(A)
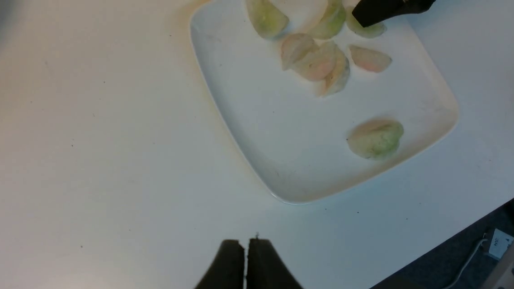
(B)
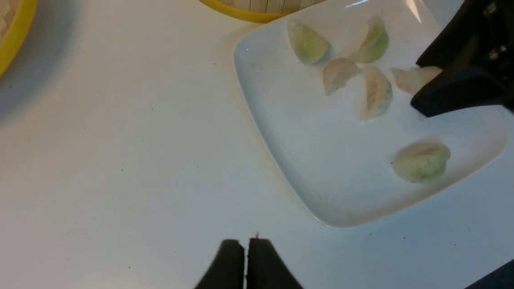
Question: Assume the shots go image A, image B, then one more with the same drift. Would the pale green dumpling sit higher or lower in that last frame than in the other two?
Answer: higher

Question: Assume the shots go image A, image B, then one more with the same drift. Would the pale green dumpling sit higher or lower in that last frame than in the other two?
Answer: higher

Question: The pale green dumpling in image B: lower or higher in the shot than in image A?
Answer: higher

